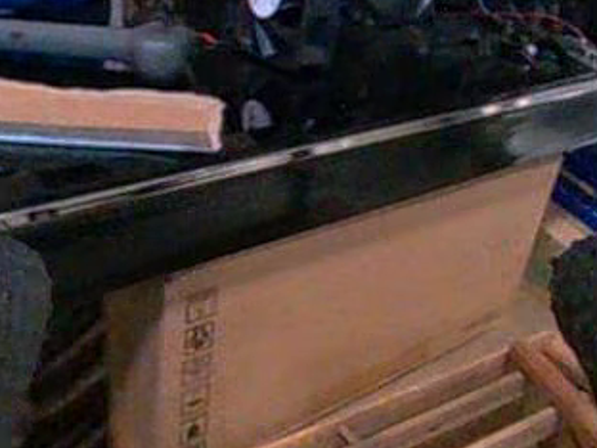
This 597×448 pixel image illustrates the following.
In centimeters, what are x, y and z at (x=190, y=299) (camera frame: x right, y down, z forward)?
(-7.0, 4.9, 50.8)

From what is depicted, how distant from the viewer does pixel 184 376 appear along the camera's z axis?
54.2cm

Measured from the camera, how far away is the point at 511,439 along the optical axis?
0.568m

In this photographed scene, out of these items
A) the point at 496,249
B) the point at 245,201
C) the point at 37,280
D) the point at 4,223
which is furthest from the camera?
the point at 496,249

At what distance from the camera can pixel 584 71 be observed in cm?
67.4

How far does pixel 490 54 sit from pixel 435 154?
16.6 centimetres

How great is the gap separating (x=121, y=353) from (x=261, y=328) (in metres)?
0.101

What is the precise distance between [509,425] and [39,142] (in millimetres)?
383

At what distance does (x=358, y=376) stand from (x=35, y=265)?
23.13 inches

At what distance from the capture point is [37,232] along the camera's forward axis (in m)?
0.393

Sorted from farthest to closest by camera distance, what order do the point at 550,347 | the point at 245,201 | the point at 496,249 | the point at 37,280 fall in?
the point at 496,249
the point at 550,347
the point at 245,201
the point at 37,280

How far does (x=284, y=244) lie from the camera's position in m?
0.516

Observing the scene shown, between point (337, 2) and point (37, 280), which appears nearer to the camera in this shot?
point (37, 280)

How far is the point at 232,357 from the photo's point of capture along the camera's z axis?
1.838 feet

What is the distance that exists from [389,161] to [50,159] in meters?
0.228

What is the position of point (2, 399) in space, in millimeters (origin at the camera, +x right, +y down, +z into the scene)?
(-30, 18, 80)

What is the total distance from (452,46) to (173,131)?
1.148 ft

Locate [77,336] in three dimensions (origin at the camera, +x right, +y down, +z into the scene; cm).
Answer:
(-12.9, 6.5, 45.2)

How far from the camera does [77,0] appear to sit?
760mm

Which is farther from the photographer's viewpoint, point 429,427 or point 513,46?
point 513,46

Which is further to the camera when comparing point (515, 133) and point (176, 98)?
point (515, 133)

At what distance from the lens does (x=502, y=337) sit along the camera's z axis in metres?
0.775

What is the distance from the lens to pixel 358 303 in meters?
0.622
